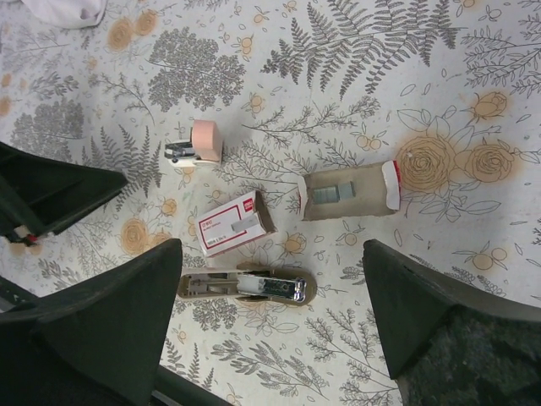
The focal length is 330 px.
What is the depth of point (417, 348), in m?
0.093
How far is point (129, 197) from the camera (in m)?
0.360
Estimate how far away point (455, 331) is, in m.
0.074
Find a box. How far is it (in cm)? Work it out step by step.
Position in the image: (241, 220)
Endpoints: (198, 238), (267, 210)
Size in pixels = √((267 − 198)² + (238 − 210)²) = 74 px
Physical size ≈ 6.8 cm
Depth = focal length × physical size ÷ size in pixels = 330 × 6.8 ÷ 74 = 30.3 cm
